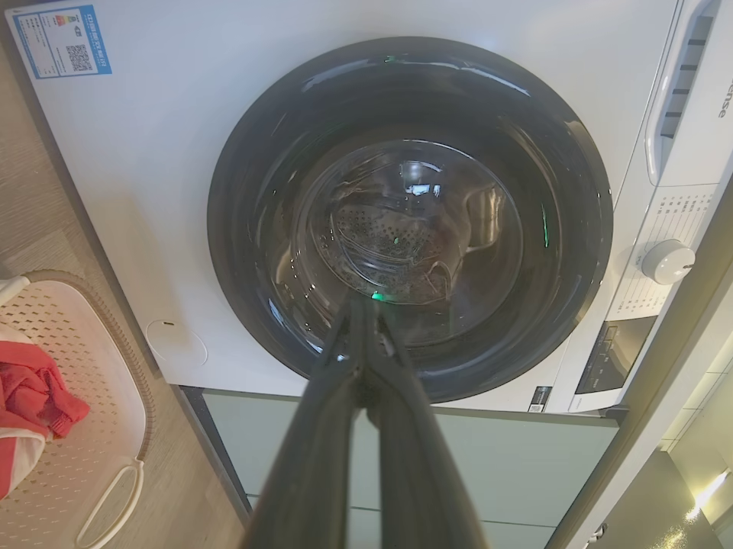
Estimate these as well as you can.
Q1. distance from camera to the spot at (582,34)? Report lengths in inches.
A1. 12.8 in from the camera.

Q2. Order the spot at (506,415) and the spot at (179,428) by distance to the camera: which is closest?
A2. The spot at (506,415), by the look of it.

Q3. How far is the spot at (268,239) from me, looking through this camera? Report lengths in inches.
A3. Close to 18.8 in.

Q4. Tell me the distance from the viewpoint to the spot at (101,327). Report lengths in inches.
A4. About 16.8 in from the camera.

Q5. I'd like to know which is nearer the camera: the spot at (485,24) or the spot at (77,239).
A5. Closer: the spot at (485,24)

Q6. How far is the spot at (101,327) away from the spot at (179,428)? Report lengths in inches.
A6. The distance is about 19.7 in.

